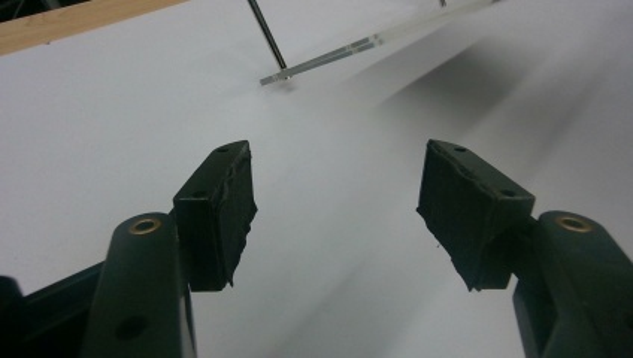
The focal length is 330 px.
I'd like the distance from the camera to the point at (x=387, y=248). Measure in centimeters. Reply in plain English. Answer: Measured from the camera, the point at (x=387, y=248) is 17.8 cm away.
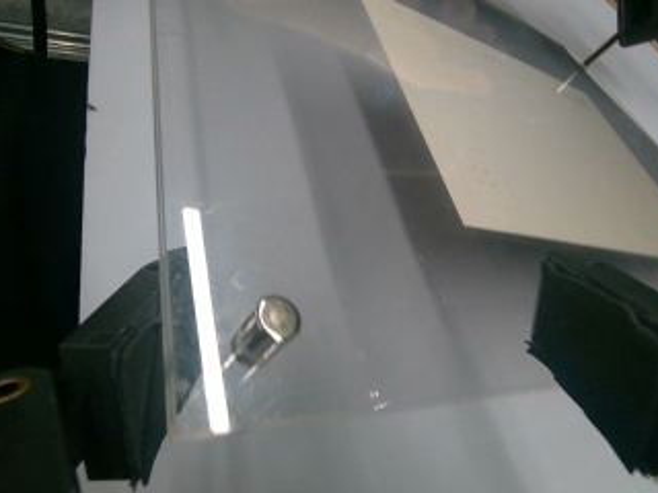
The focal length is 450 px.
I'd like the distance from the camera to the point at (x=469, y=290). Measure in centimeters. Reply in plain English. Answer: Measured from the camera, the point at (x=469, y=290) is 18.6 cm away.
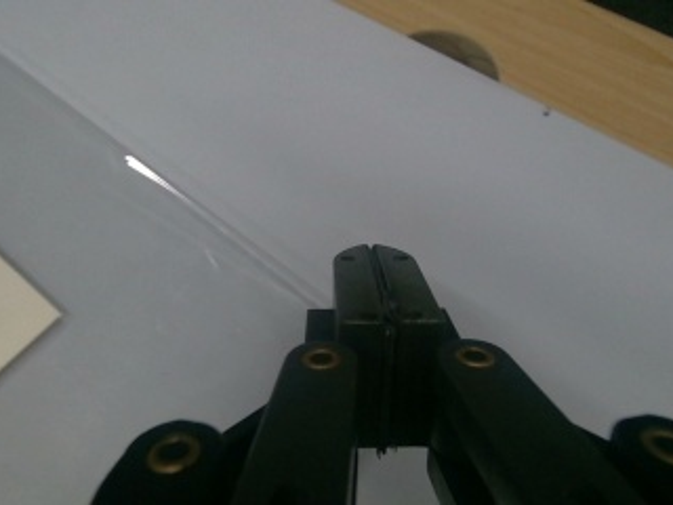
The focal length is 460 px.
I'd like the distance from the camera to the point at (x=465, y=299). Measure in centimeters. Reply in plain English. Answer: Measured from the camera, the point at (x=465, y=299) is 13.6 cm away.
